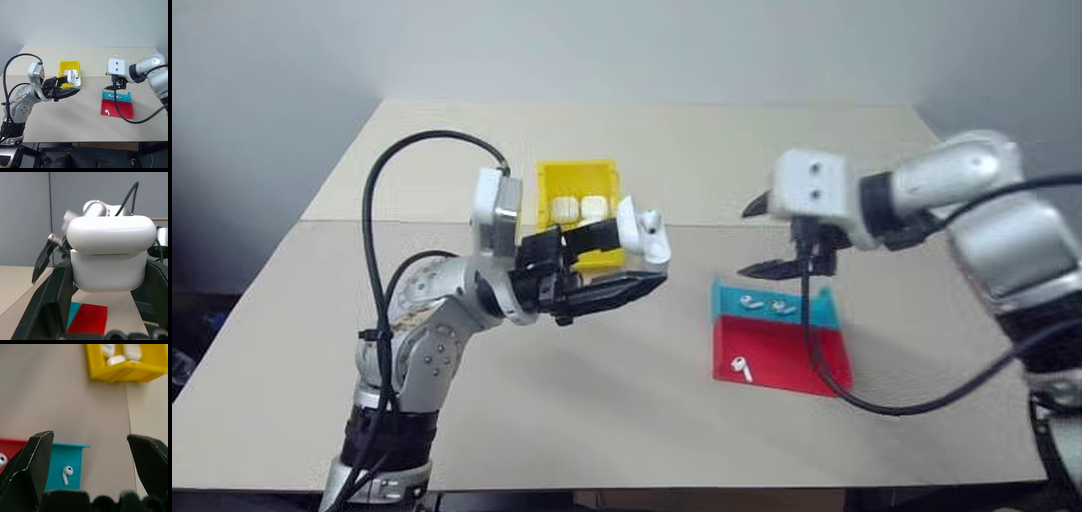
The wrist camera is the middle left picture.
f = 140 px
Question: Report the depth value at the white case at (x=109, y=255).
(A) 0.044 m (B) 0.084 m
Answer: (B)

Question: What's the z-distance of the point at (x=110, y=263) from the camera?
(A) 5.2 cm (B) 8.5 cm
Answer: (B)

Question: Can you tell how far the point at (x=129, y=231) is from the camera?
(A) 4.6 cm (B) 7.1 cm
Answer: (B)

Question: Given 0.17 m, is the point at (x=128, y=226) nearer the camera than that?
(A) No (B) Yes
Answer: (B)

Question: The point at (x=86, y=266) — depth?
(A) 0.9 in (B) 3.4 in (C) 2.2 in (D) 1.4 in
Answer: (B)

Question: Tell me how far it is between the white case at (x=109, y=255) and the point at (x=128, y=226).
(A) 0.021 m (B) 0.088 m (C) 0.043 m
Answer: (A)

